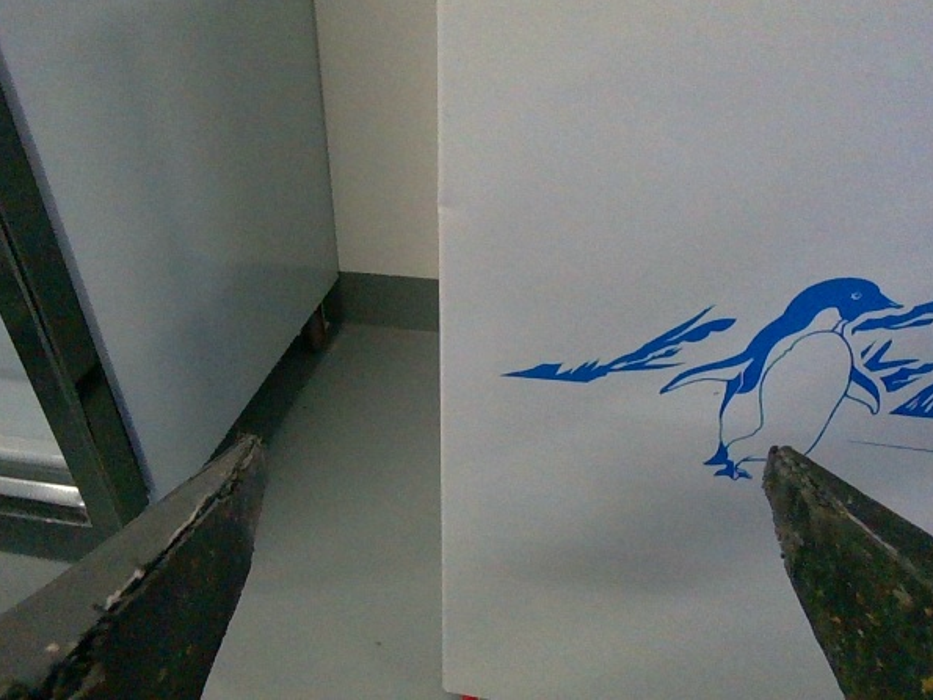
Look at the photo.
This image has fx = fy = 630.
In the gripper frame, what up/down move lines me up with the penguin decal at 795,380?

down by 11.6 centimetres

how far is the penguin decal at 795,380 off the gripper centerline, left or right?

right by 16.8 centimetres

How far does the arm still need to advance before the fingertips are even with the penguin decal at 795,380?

around 19.3 centimetres

